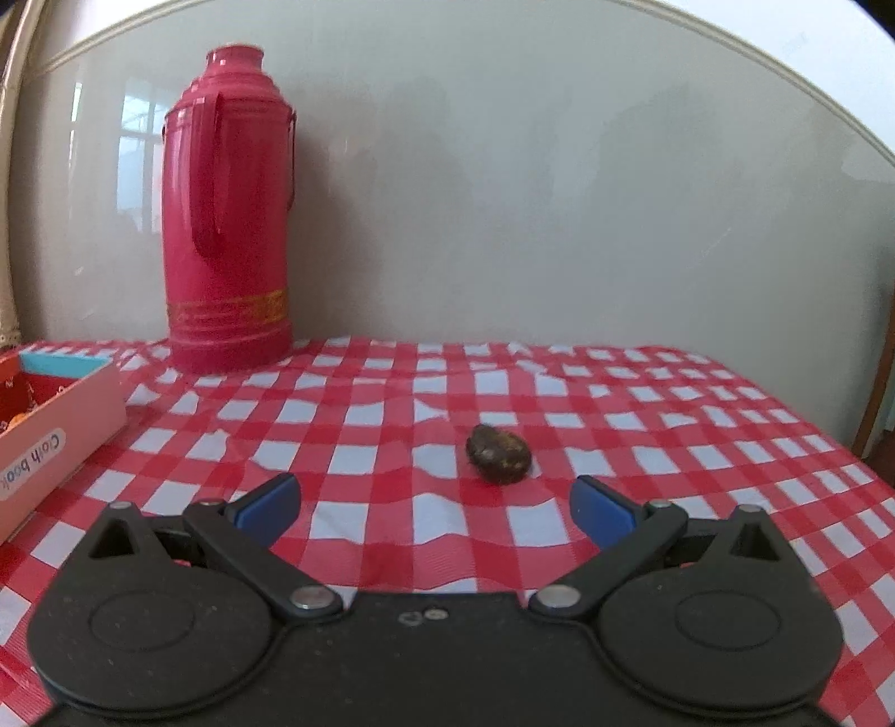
| more distant of the dark wrinkled fruit / the tall red plastic thermos flask | the tall red plastic thermos flask |
| the dark wrinkled fruit width (real) | 42 mm |
